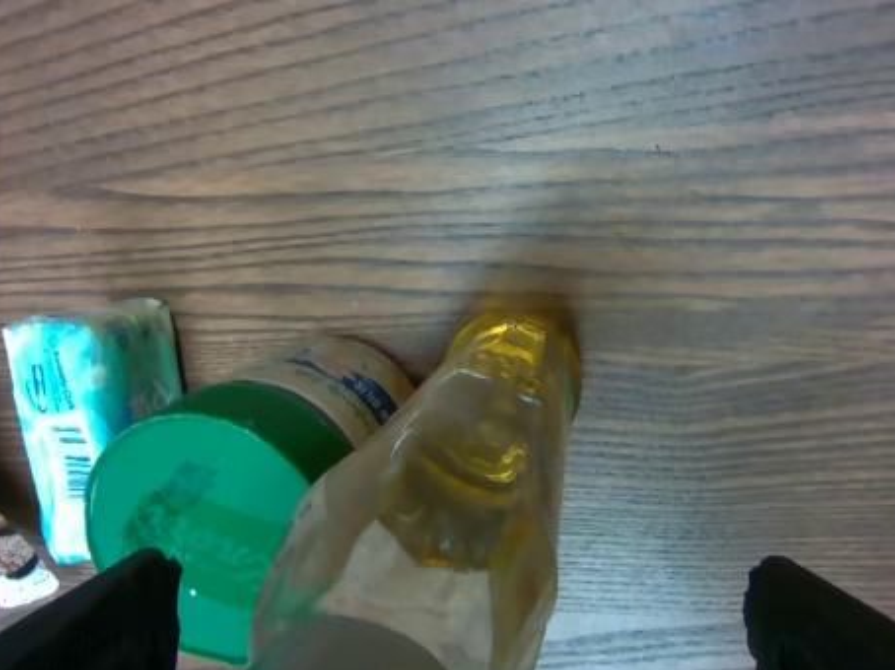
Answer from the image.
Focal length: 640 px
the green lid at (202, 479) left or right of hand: left
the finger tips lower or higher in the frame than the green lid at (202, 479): lower
